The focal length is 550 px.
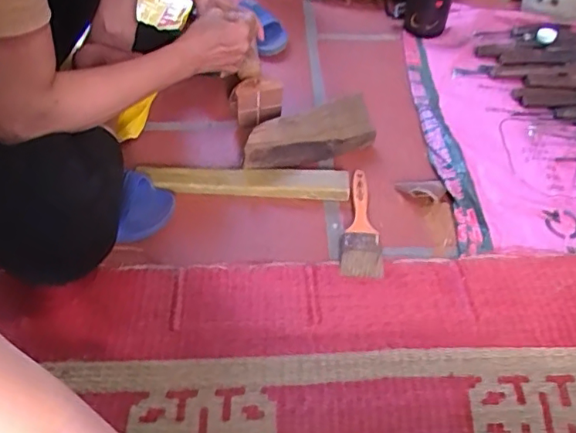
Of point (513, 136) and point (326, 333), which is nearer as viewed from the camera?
point (326, 333)

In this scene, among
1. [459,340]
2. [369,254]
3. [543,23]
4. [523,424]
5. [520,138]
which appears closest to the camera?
[523,424]

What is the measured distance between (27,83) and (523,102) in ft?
2.27

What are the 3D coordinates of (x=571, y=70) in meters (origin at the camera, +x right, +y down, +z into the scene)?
(0.454, -0.233, 0.883)

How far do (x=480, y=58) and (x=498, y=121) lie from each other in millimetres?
170

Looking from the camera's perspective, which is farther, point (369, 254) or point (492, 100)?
point (492, 100)

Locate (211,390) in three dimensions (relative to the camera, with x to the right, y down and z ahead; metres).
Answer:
(-0.076, 0.173, 0.548)

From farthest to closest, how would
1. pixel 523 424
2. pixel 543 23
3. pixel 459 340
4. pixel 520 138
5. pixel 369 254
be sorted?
pixel 543 23 > pixel 520 138 > pixel 369 254 > pixel 459 340 > pixel 523 424

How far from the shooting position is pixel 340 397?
0.55 m

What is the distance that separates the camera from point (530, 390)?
0.55 metres

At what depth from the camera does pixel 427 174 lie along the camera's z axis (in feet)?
2.50

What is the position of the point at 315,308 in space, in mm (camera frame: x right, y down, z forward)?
(31, 103, 616)

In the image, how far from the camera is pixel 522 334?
593mm

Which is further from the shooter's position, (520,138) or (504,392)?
(520,138)

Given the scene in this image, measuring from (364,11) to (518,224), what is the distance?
47.2 centimetres

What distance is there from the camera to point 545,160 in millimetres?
760

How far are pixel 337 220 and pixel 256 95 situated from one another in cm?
20.3

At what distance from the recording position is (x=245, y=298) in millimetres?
622

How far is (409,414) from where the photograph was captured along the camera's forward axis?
535 mm

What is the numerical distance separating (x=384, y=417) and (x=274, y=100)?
43.3 centimetres

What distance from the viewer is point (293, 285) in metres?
0.63

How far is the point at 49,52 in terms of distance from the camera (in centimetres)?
55.2

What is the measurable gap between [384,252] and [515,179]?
21.8 cm
